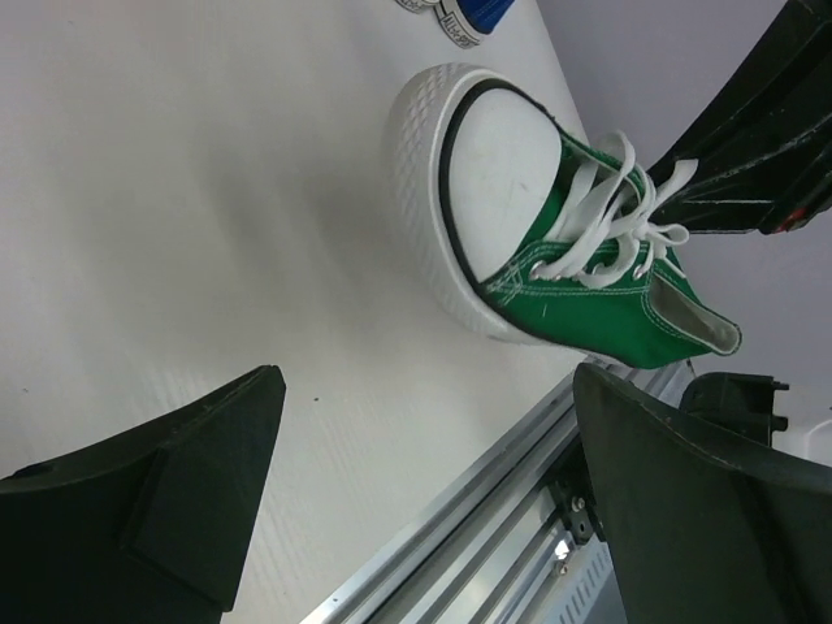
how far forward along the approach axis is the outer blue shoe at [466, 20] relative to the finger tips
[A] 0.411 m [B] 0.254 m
A
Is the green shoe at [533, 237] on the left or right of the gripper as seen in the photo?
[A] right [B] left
A
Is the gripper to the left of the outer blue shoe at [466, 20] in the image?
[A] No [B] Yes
B
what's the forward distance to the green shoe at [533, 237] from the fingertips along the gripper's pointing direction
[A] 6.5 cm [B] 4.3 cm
A
